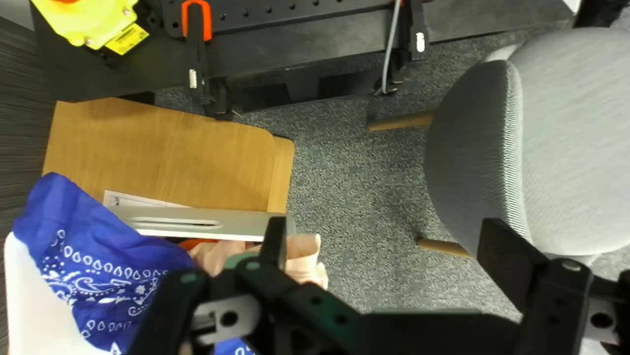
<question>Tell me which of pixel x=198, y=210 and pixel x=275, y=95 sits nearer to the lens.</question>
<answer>pixel x=198, y=210</answer>
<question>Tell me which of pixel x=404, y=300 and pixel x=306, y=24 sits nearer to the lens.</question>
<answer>pixel x=306, y=24</answer>
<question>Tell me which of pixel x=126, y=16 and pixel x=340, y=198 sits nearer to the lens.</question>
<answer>pixel x=126, y=16</answer>
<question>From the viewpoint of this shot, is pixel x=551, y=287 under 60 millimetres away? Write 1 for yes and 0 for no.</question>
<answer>0</answer>
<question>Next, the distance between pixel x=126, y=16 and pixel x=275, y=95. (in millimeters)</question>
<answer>759</answer>
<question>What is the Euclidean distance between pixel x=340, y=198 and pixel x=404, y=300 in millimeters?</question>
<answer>423</answer>
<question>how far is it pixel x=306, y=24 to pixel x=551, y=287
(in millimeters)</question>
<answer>367</answer>
